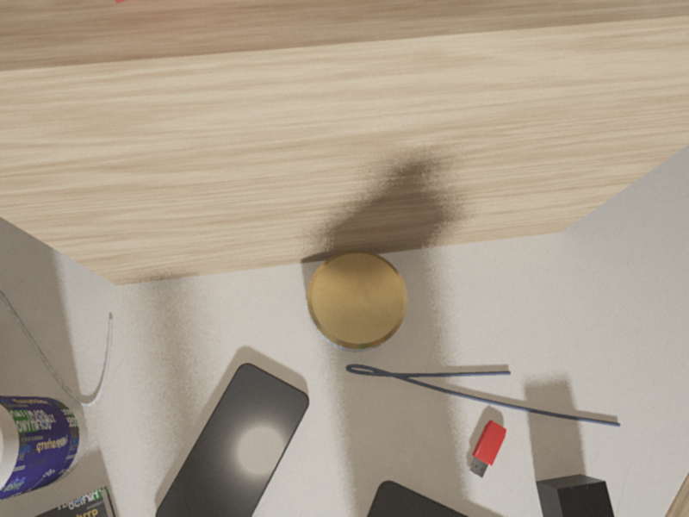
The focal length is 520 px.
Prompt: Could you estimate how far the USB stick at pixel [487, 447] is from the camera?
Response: 43.1 cm.

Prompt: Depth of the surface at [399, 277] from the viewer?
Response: 43.9 cm.

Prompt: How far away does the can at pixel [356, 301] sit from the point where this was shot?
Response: 43.0 cm.

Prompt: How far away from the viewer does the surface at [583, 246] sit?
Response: 49.2 cm.

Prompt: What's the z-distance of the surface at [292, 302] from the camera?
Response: 46.2 cm.

